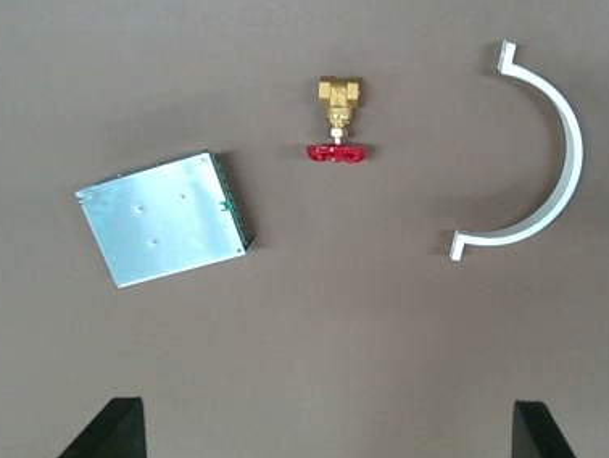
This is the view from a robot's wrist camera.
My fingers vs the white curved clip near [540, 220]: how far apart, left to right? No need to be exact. Right: 164mm.
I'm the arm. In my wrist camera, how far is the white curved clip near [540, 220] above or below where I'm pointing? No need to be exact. Up: 8mm.
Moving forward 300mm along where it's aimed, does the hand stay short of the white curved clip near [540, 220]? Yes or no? Yes.
